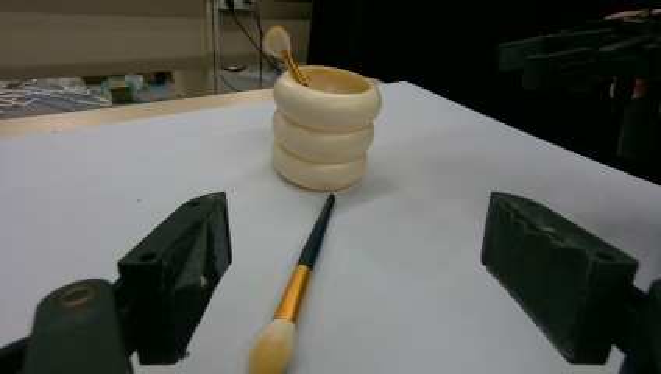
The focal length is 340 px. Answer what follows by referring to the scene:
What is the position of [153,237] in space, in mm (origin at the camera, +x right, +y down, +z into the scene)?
(-38, 11, 73)

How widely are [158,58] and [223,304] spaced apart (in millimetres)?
1631

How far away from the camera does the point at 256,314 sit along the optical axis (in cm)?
21.8

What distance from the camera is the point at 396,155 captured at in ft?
1.423

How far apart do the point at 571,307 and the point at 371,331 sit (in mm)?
168

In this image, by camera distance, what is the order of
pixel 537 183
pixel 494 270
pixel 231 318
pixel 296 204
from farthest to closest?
pixel 537 183 > pixel 296 204 > pixel 231 318 > pixel 494 270

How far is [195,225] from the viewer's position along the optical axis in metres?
0.079

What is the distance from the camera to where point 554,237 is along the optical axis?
0.240 ft

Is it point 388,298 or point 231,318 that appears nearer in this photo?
point 231,318

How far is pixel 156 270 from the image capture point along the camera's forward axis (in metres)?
0.064

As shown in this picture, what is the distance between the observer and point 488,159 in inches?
18.20

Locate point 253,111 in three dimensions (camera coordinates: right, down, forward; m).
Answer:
(-0.110, -0.108, 0.482)

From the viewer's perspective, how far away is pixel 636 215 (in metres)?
0.391

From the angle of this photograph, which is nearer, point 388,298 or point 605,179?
point 388,298

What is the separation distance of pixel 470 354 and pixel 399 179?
204 mm

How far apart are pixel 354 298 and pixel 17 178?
0.304 meters

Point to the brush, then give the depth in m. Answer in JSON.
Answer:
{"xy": [301, 281], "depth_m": 0.232}

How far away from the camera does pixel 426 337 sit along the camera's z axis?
0.222m
